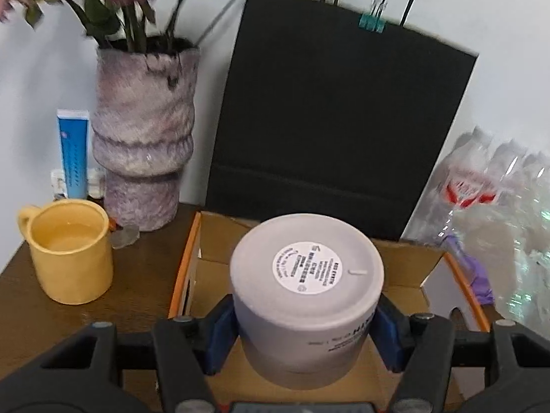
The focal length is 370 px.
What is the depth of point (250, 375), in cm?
33.9
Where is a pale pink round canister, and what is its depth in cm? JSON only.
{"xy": [306, 299], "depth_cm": 11.2}
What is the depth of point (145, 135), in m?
0.380
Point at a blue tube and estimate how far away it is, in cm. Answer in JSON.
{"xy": [72, 154], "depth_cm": 41.5}
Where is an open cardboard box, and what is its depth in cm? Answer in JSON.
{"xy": [187, 274], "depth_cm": 34.7}
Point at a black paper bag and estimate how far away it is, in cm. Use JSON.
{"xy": [339, 124], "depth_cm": 39.4}
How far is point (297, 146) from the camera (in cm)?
40.5
